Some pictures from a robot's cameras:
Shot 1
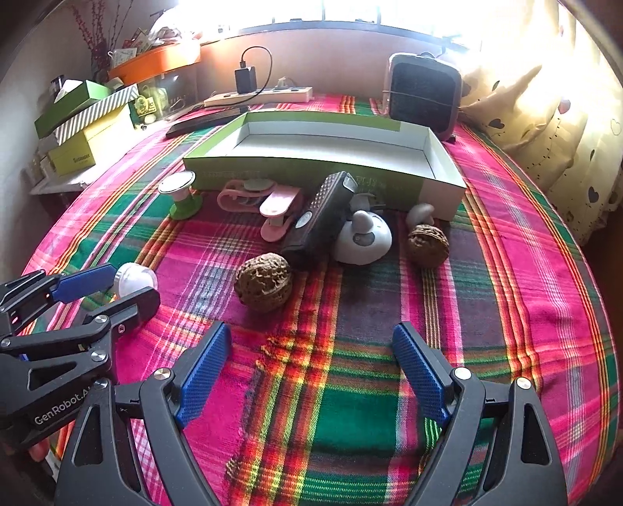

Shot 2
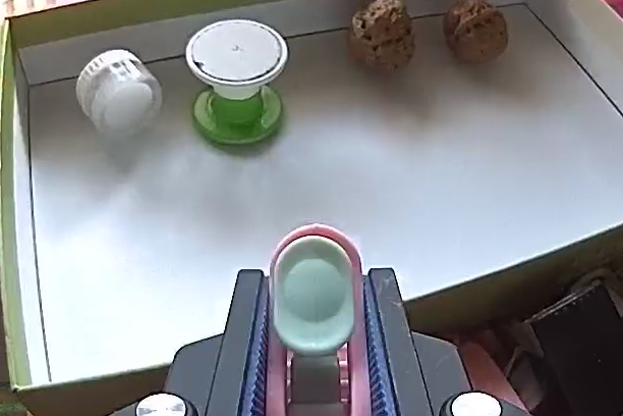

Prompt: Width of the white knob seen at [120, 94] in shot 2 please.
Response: 26 millimeters

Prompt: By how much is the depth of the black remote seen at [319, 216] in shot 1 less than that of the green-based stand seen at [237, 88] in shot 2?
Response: 67 millimeters

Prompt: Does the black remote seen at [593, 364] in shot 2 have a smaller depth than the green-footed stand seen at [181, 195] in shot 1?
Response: yes

